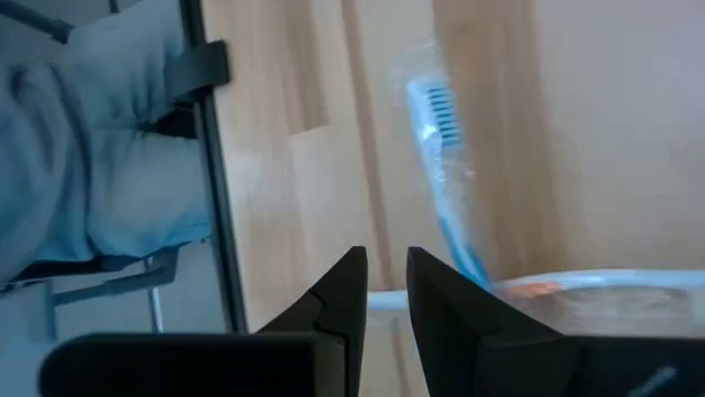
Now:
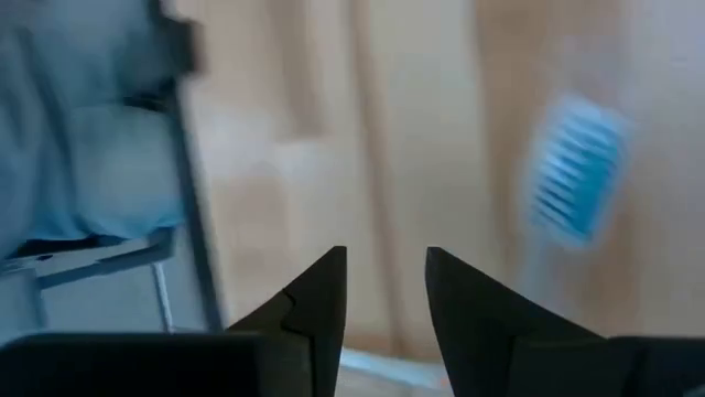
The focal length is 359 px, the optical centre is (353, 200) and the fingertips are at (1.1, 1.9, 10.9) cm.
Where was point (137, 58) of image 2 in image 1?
[174, 74]
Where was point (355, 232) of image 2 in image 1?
[356, 216]
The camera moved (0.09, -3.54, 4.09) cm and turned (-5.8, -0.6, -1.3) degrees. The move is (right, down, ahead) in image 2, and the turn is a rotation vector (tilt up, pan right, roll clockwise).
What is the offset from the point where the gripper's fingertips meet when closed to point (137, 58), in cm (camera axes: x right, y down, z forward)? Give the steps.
Match in image 1: (174, 74)
Lens distortion: small
Without the rotation = (174, 74) rotated by (5.8, 0.6, 1.3) degrees = (175, 28)
Parallax in x = 175 - 137 = 38 px
Pixels from centre = 175 - 353 = -178 px
Depth = (focal length * move right - pixels from centre * move ahead) / parallax = (359 * 0.09 - (-178) * 4.09) / 38 = (32.31 - (-728.02)) / 38 = 760.33 / 38 = 20.0 cm
Right of the camera ≈ -12.2 cm
Down from the camera ≈ -8.0 cm
From the fingertips = (right, down, depth) - fingertips = (-12.2, -8.0, 20.0) - (1.1, 1.9, 10.9) = (-13.3, -9.9, 9.1) cm
Between the fingers? no
